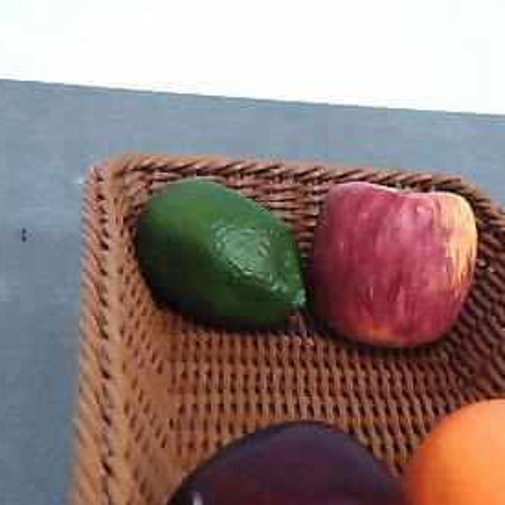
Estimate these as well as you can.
[request] Hauling the red apple at (393, 252) over to the green fruit at (219, 258), which side of the red apple at (393, 252) is the trailing side, left or right?
[reply] right
[request] After turning the printed photo 360 degrees, which side of the red apple at (393, 252) is the green fruit at (219, 258) on, left or right?
[reply] left
